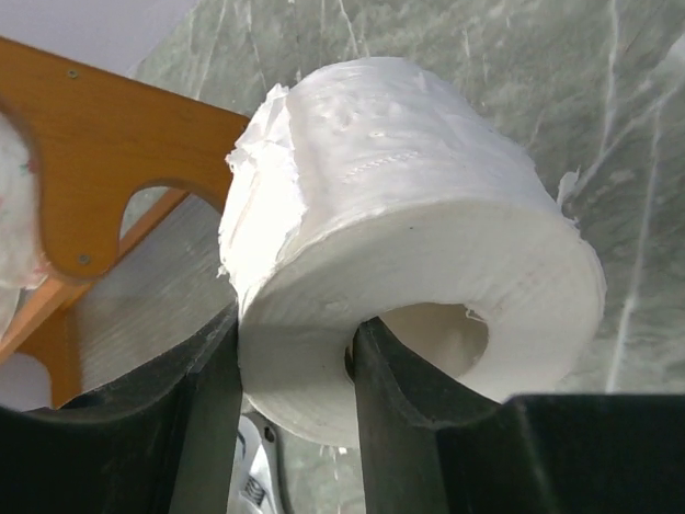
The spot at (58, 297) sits 27.7 cm from the camera.
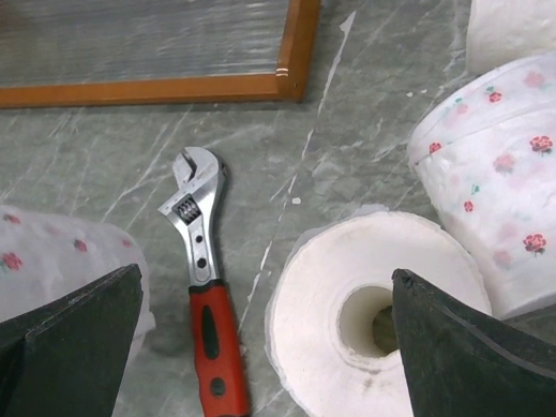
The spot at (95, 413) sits 11.5 cm from the camera.
